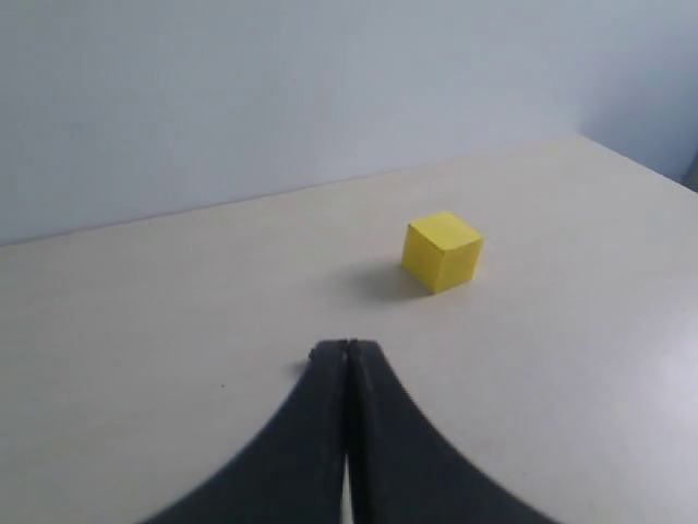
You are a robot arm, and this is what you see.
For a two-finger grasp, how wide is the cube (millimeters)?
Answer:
97
